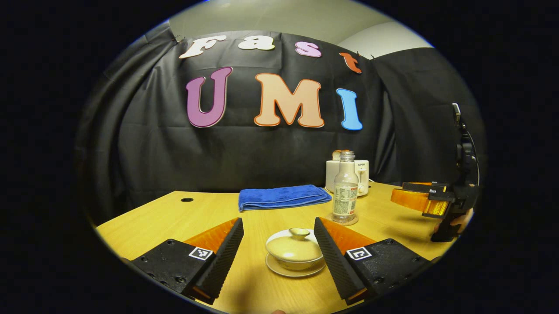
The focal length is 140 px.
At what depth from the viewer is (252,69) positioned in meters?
0.580

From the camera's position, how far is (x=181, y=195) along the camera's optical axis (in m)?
0.510

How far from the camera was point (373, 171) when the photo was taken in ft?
2.323

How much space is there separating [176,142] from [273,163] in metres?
0.490

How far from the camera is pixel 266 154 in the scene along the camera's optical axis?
0.626 m

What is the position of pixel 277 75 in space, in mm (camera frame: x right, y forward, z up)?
(-7, 592, 479)

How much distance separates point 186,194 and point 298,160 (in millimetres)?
568

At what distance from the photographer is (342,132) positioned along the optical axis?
0.665 m

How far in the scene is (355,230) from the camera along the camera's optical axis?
0.237 metres

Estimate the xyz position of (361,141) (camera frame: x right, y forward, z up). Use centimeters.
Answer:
(46.8, 68.5, 10.8)

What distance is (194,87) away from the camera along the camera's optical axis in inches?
20.24

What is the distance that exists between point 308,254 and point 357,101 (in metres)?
0.862

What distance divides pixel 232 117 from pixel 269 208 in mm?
464

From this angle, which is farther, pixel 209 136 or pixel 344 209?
pixel 209 136

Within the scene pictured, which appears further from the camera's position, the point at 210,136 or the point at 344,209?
the point at 210,136

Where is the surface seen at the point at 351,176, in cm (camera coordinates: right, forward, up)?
(16.0, 27.5, -4.5)

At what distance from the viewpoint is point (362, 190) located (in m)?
0.430

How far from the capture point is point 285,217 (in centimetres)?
35.8

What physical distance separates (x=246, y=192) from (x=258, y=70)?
678mm

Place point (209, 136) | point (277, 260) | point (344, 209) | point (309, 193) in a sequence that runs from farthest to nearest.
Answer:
1. point (209, 136)
2. point (309, 193)
3. point (344, 209)
4. point (277, 260)

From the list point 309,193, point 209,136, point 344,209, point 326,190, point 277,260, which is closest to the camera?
point 277,260

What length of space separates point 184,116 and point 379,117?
1.126 m
